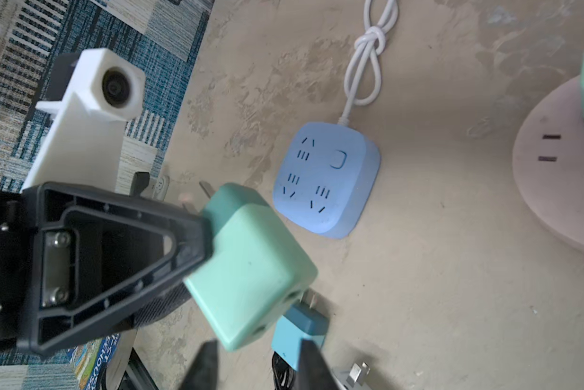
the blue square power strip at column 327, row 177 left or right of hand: right
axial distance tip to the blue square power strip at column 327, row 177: 20.7 cm
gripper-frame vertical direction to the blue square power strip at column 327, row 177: down
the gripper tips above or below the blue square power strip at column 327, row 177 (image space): below
